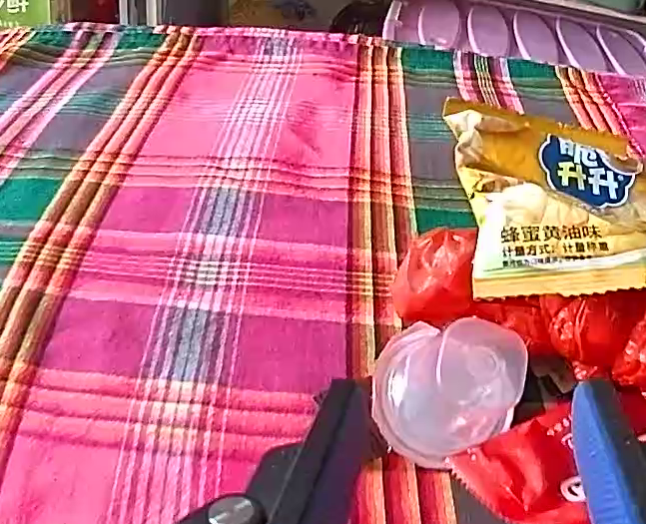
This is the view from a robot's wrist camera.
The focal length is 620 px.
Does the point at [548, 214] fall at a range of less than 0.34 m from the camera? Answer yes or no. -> Yes.
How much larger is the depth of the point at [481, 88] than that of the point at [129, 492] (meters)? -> Around 0.211 m.
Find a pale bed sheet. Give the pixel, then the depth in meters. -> No pale bed sheet in this image.
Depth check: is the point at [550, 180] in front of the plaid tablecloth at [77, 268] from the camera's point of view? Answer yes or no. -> Yes.
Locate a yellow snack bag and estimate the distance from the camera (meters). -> [574, 209], 0.172 m
